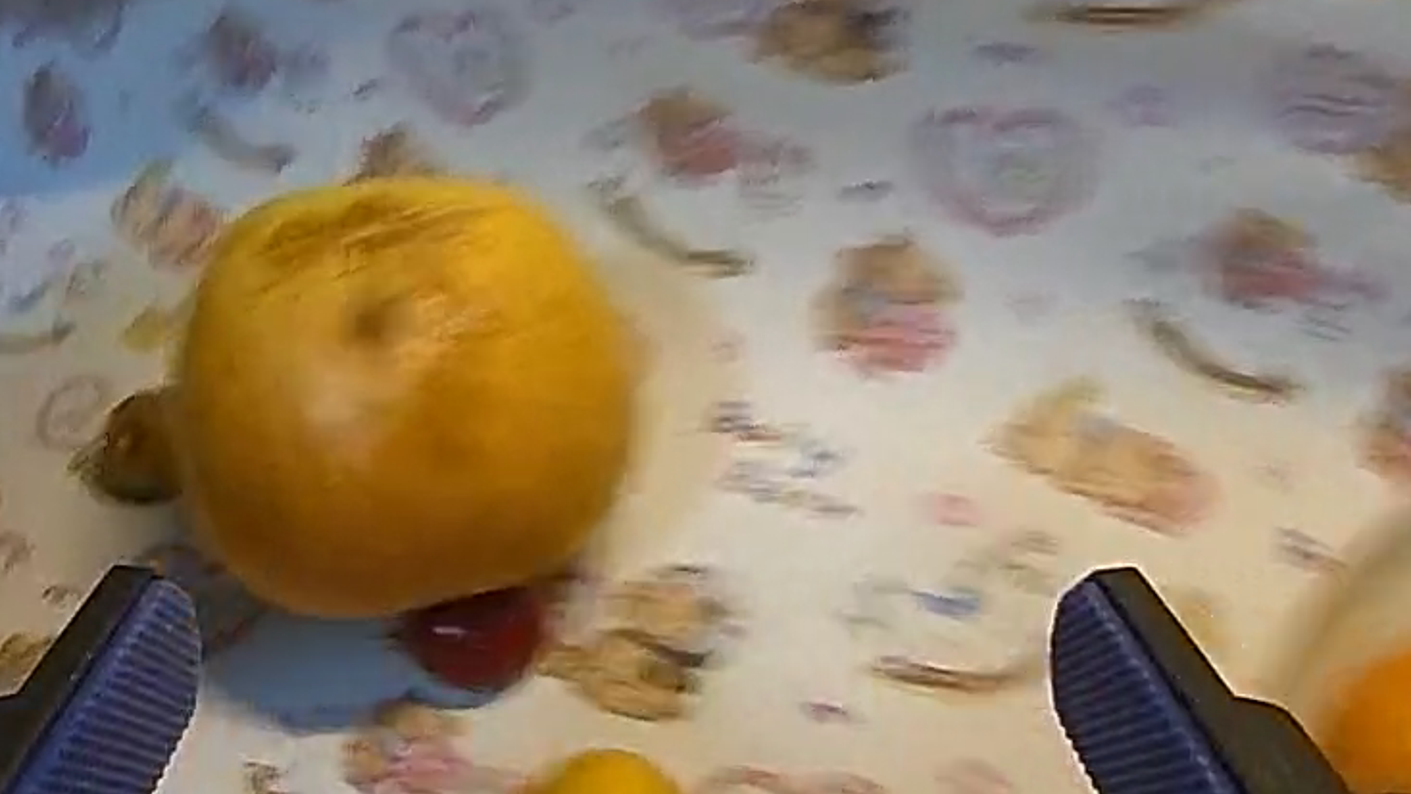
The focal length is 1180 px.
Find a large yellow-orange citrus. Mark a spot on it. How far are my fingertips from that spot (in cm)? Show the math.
Where the fingertips would meet: at (636, 579), depth ≈ 12.9 cm
Large yellow-orange citrus: at (408, 366), depth ≈ 17.6 cm
Forward = object depth - fingertip depth = 17.6 - 12.9 = 4.7 cm
Right of the fingertips ≈ -3.4 cm
Down from the fingertips ≈ -2.0 cm
Distance = sqrt(forward^2 + right^2 + down^2) = sqrt(4.7^2 + (-3.4)^2 + (-2.0)^2) = 6.1 cm
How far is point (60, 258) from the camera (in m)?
0.328
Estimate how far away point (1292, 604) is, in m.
0.206
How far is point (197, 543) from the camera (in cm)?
24.0
